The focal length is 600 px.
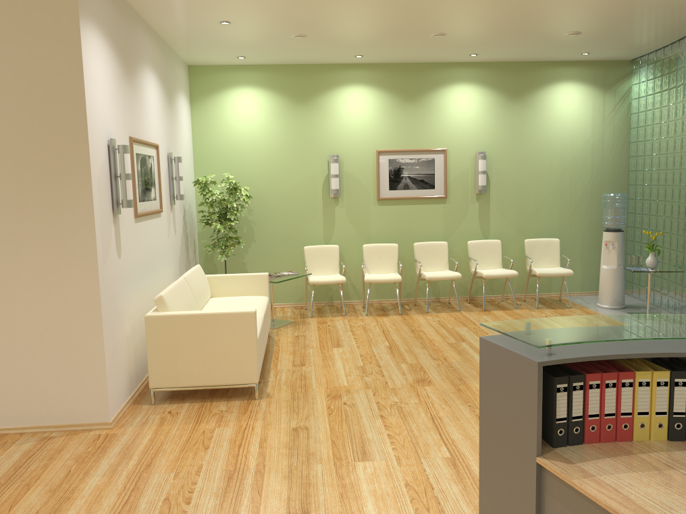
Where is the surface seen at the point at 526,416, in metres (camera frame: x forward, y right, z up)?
(2.28, 0.70, -0.61)

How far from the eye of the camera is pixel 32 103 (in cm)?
407

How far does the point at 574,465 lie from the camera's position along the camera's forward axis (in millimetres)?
2163

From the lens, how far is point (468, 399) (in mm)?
4773

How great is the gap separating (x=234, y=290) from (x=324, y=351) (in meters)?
1.29

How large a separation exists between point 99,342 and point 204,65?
4.91 m

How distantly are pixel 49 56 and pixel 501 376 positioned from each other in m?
3.59

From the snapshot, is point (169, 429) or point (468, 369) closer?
point (169, 429)

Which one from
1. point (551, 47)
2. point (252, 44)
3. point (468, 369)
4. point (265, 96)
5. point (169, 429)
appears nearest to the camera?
point (169, 429)

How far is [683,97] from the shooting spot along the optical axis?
7.14 m

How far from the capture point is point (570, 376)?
229 cm

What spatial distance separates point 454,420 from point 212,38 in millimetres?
4795

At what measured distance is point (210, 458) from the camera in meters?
3.86

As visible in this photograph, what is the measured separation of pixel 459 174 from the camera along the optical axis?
27.8 feet

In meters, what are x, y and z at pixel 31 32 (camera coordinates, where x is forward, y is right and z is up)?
(4.01, -2.09, 1.51)

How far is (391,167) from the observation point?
27.5 ft

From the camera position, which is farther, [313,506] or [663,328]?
[313,506]

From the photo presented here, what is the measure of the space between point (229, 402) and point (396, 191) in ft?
14.7

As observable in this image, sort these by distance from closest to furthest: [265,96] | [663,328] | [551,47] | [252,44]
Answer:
[663,328] → [252,44] → [551,47] → [265,96]

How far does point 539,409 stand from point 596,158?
23.9 ft

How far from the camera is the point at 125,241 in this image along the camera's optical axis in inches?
193

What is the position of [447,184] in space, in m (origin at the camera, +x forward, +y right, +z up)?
(8.47, 1.49, 1.03)
